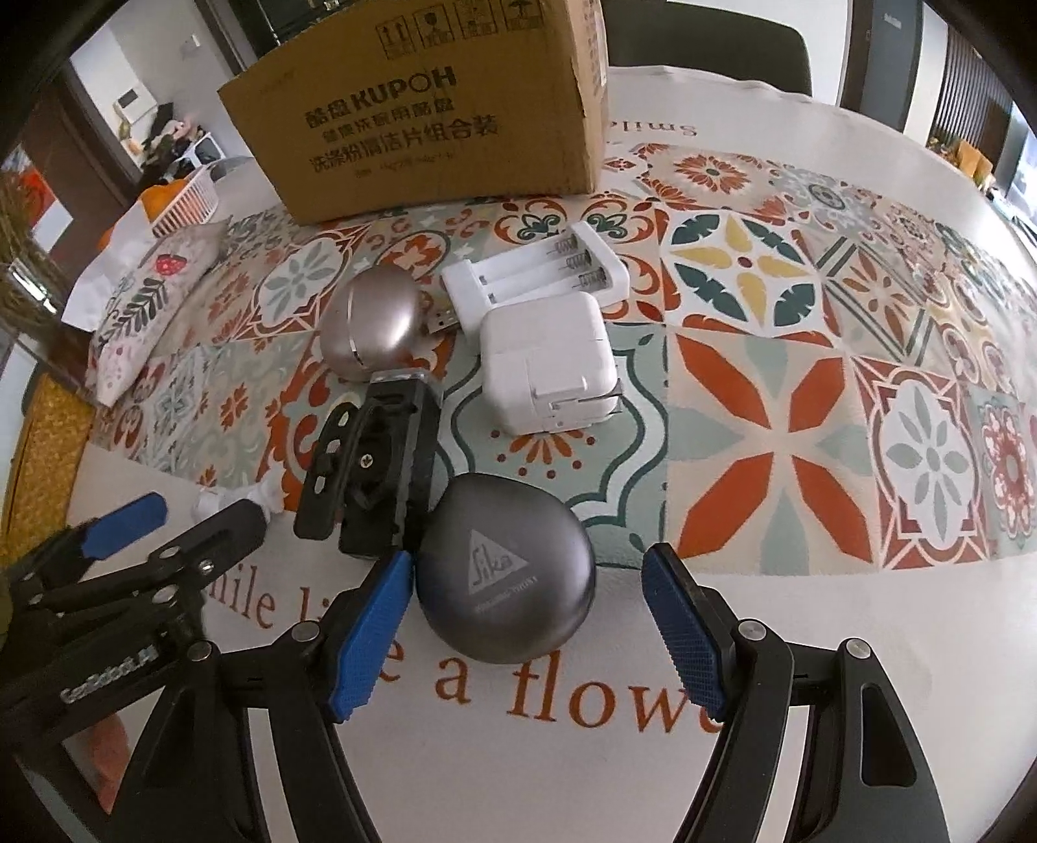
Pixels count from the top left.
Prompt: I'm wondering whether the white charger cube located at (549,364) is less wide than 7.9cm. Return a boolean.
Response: True

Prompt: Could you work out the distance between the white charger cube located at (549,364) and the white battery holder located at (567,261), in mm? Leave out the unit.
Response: 74

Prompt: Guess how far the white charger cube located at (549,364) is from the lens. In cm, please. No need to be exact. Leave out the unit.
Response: 13

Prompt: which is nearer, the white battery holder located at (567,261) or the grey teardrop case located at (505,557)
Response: grey teardrop case

